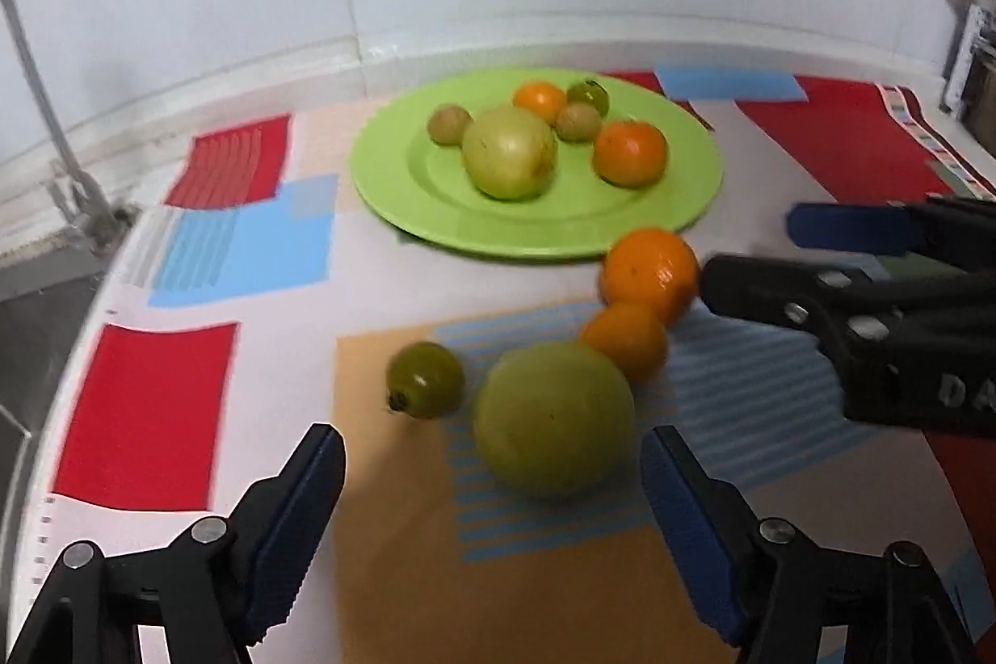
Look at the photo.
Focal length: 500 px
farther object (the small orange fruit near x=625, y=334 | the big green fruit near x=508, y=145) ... the big green fruit
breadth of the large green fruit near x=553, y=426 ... 4.7 centimetres
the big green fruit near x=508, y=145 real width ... 4.7 centimetres
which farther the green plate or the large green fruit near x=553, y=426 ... the green plate
